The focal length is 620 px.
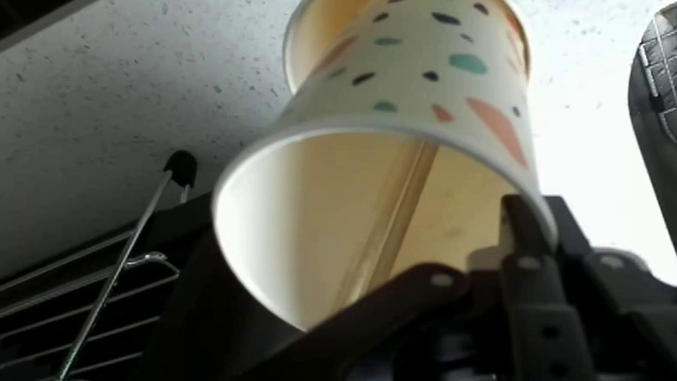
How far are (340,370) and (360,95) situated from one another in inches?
2.37

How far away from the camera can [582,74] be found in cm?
32.0

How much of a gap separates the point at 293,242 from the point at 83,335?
0.596 feet

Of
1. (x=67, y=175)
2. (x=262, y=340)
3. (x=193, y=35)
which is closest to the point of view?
(x=262, y=340)

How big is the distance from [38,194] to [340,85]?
38.6 cm

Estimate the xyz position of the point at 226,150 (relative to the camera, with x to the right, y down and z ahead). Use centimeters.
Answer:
(-7.0, -2.6, 40.4)

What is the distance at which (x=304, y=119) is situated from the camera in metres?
0.13

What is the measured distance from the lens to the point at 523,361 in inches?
3.49

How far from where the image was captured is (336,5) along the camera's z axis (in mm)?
212

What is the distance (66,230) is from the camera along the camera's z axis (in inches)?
19.22

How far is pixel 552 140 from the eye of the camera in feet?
1.16

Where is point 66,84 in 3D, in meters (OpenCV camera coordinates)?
(-0.159, -0.063, 0.387)

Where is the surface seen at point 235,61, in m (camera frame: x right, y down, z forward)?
(-0.057, -0.072, 0.354)

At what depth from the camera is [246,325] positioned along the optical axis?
26.9 centimetres

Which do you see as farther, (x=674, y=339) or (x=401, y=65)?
(x=401, y=65)

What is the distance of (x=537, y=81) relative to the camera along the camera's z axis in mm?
329

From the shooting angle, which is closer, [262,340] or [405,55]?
[405,55]

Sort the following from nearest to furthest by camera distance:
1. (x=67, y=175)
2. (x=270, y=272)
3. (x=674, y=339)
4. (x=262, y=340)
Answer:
(x=674, y=339) → (x=270, y=272) → (x=262, y=340) → (x=67, y=175)

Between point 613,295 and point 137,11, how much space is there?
0.30 metres

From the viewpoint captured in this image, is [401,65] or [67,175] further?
[67,175]

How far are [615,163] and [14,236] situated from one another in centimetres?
43.7

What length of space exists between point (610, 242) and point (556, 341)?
1.155ft

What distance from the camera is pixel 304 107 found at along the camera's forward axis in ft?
0.46
